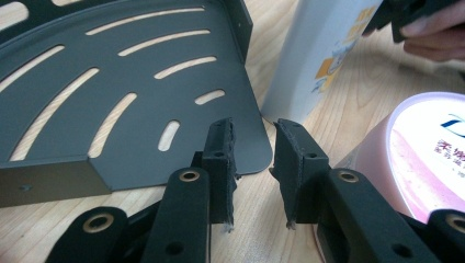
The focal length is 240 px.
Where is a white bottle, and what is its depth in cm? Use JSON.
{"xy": [330, 22], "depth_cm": 11.2}
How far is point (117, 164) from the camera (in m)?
0.143
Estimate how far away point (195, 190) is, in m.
0.065
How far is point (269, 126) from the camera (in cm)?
17.7
